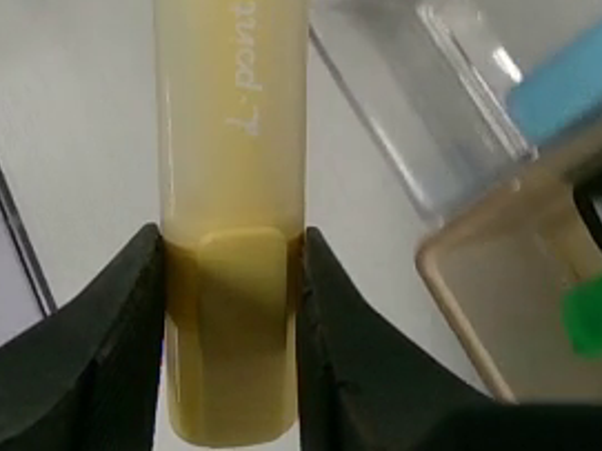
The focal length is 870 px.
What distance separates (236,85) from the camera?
0.133m

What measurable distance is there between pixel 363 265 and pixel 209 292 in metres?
0.179

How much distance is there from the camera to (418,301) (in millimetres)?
305

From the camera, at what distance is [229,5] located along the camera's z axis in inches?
5.08

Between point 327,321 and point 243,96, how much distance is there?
0.145ft

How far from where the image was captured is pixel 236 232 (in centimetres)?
13.9

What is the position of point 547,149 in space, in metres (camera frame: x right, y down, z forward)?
(0.059, -0.018, 0.211)

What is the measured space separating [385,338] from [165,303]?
5.1 cm

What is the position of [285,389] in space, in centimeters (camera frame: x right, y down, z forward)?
(-0.3, 2.8, 15.2)

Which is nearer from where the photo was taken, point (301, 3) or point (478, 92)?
point (301, 3)

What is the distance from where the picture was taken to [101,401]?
8.7cm

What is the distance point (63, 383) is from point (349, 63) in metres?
0.240

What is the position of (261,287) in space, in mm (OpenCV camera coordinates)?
(-7, 10, 143)

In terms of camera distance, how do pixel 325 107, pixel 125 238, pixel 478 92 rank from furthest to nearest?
pixel 125 238 → pixel 325 107 → pixel 478 92

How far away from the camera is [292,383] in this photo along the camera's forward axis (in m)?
0.153

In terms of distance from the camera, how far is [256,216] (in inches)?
5.49

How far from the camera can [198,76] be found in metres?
0.132

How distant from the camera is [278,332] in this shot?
14.7 centimetres

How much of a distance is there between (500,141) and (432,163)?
26mm

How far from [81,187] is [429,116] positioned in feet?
0.611

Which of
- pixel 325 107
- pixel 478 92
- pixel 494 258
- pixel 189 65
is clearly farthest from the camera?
pixel 325 107

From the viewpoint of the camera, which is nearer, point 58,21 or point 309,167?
point 309,167

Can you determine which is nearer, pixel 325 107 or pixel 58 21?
pixel 325 107
